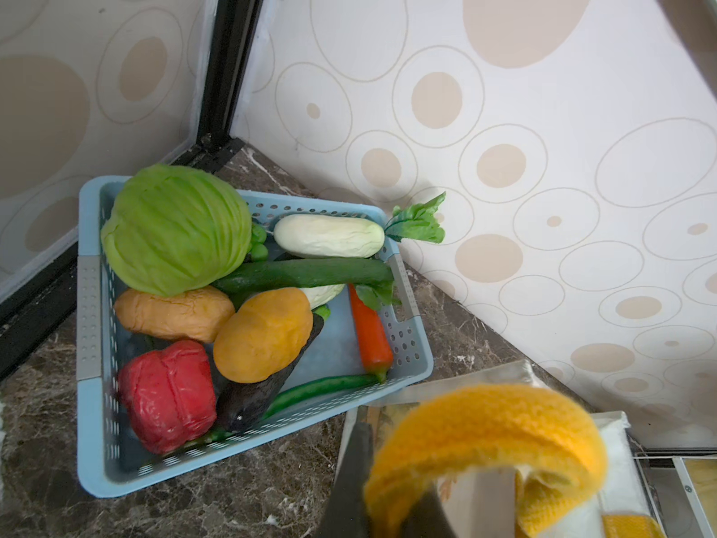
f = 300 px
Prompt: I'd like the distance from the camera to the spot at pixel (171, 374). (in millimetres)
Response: approx. 238 millimetres

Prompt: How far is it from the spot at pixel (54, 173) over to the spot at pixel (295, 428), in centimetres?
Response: approx. 27.8 centimetres

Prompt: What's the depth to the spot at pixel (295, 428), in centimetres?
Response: approx. 24.3 centimetres

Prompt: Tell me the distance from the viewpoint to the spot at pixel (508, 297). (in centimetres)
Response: approx. 52.3 centimetres

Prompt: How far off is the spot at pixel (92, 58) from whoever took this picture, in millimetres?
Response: approx. 236 millimetres

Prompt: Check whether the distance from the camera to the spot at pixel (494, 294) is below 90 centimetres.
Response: yes

